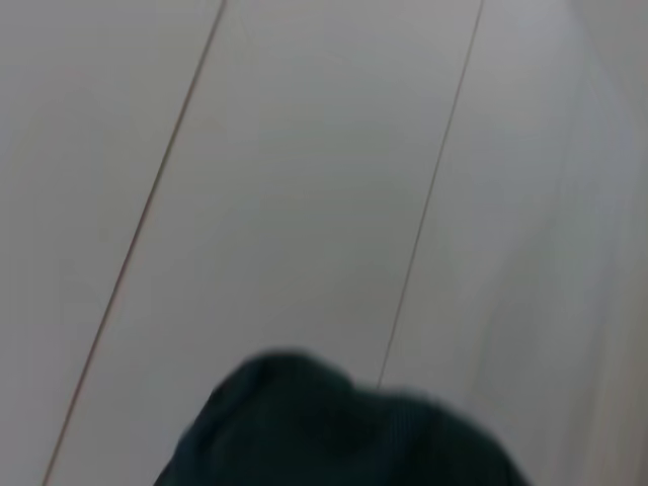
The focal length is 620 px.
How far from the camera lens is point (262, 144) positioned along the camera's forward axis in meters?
0.611

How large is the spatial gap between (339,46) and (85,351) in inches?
16.21

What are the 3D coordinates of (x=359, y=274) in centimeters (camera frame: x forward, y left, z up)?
(72.7, -5.1, -3.4)

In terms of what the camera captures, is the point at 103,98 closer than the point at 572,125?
Yes

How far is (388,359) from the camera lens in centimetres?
77.6

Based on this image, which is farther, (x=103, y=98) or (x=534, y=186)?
(x=534, y=186)

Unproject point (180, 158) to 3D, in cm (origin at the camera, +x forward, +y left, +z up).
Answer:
(54.6, 12.1, 7.7)

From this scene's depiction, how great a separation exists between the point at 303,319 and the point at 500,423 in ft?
1.607

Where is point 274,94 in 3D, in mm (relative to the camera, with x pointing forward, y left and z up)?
(618, 42, 151)

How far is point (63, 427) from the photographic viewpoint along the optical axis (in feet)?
1.604

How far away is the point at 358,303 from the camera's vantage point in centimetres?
72.9

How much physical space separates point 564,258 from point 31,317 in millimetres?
928

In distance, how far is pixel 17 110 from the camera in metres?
0.449

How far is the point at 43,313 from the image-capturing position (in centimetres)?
47.1

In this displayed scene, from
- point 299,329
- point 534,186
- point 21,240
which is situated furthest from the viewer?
point 534,186

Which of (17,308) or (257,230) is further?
(257,230)

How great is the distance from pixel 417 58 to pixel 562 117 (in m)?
0.424

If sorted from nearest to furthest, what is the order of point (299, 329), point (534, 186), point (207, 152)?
point (207, 152) → point (299, 329) → point (534, 186)

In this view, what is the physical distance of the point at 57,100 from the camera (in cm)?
46.7

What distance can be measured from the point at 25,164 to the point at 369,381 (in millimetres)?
463

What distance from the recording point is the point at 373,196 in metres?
0.735

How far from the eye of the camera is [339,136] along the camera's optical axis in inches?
27.09

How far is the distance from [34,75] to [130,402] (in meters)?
0.272
